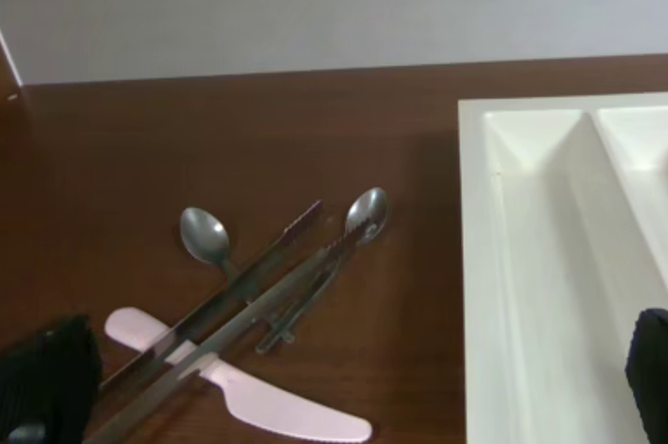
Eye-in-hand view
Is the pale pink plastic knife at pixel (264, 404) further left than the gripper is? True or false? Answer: true
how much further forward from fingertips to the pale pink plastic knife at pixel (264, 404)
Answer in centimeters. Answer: It's 11.8 centimetres.
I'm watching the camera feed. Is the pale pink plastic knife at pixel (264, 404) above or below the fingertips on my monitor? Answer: The pale pink plastic knife at pixel (264, 404) appears below the fingertips in the picture.
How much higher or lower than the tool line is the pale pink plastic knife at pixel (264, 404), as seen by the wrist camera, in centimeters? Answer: Should be 16.2 centimetres down.
